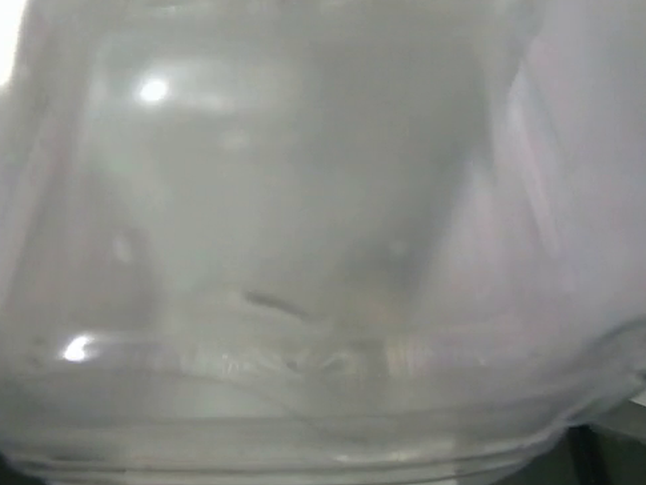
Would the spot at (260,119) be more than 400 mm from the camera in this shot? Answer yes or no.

no

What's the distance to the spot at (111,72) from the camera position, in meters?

Roughly 0.297 m.

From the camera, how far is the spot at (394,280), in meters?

0.251 m.

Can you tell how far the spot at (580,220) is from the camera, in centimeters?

Looks like 26.2 cm.

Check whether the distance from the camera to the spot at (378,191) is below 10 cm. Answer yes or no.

no

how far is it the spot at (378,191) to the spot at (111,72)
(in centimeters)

About 16.7 cm.

